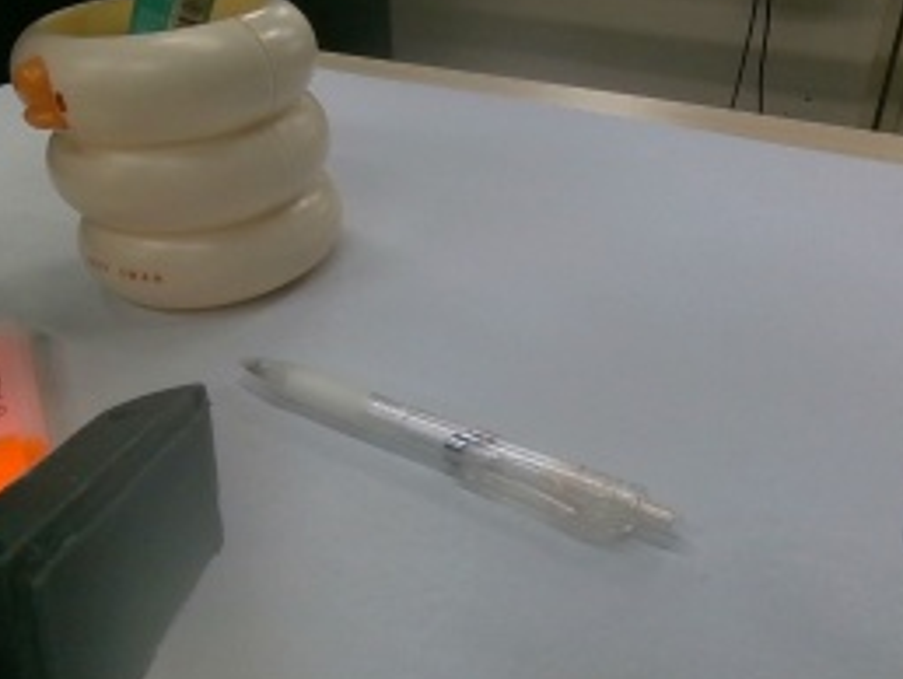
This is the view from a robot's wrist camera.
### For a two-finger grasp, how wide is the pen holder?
3.7 inches

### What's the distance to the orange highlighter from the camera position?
8.2 inches

